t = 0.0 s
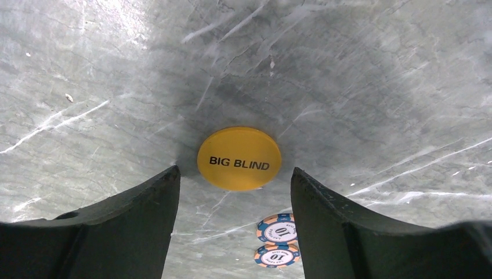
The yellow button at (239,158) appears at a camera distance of 14.2 cm.
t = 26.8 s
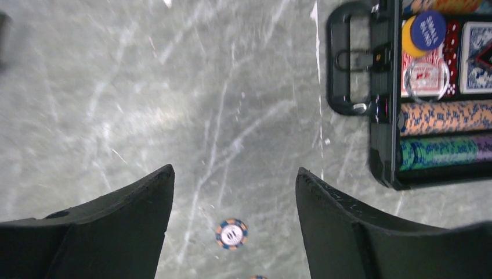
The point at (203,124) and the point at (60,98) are 15.8 cm apart.
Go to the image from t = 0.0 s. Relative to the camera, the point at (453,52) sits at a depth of 11.1 cm.
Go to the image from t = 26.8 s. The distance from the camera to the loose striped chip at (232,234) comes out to 32.1 cm.
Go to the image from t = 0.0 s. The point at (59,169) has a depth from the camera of 14.8 cm.
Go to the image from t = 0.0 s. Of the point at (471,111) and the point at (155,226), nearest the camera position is the point at (155,226).
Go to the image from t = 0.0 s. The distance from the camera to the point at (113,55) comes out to 10.7 cm.
